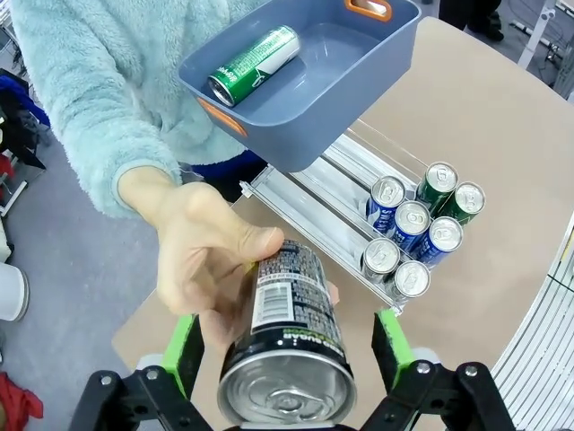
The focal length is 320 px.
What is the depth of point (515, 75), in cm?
64.2
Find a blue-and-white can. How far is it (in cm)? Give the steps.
Pixel: (387, 192)
Endpoints: (370, 198), (396, 208)
Size in pixels = √((396 − 370)² + (208 − 198)²) = 28 px
True size ≈ 4.1 cm
Distance = focal length × true size ÷ size in pixels = 320 × 4.1 ÷ 28 = 46.9 cm
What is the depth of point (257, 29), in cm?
40.1
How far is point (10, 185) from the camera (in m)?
2.009
